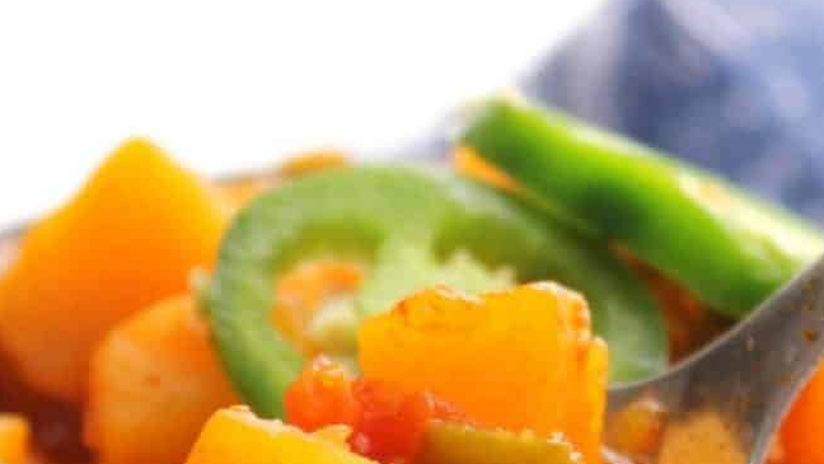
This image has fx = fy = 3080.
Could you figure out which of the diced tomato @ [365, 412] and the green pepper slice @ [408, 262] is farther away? The green pepper slice
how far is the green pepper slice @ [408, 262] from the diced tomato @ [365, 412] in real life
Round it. About 4 cm
